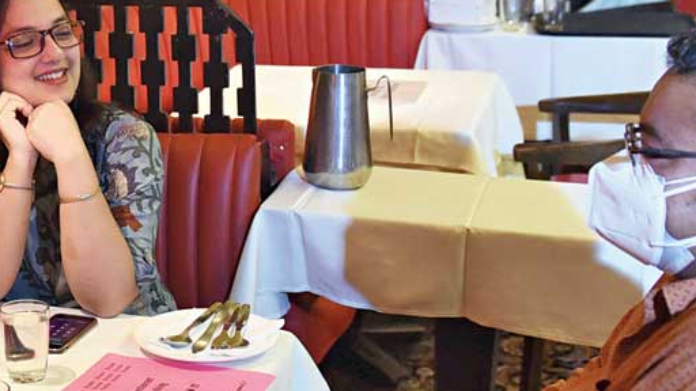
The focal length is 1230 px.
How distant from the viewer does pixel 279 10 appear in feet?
15.8

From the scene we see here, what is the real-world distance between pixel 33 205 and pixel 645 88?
2.80 meters

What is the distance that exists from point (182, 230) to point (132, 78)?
1.35m

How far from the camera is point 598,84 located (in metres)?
4.54

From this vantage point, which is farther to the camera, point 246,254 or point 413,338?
point 413,338

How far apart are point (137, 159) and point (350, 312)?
97 cm

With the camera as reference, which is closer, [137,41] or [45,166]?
[45,166]

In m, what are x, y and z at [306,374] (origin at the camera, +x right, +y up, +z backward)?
(-0.07, -0.29, -2.01)

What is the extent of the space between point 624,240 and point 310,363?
651 mm

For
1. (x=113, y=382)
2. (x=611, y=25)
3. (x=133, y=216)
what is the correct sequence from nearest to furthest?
(x=113, y=382) < (x=133, y=216) < (x=611, y=25)

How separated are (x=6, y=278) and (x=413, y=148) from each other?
5.25 ft

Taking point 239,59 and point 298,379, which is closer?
point 298,379

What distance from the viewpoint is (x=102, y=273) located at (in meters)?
2.02

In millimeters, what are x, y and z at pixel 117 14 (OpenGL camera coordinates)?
(-544, 429, -2901)

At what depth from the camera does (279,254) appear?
8.81 ft

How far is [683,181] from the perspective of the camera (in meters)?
1.37

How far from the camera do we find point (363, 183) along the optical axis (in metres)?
2.83

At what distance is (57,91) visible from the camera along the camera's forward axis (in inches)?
86.4

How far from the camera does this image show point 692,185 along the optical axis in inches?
53.8

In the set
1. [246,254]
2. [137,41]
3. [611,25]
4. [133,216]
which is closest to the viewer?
[133,216]

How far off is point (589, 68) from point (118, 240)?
2826 mm

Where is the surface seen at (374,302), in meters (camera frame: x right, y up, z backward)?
(0.06, -0.23, -2.67)

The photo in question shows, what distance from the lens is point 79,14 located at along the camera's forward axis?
2912 millimetres
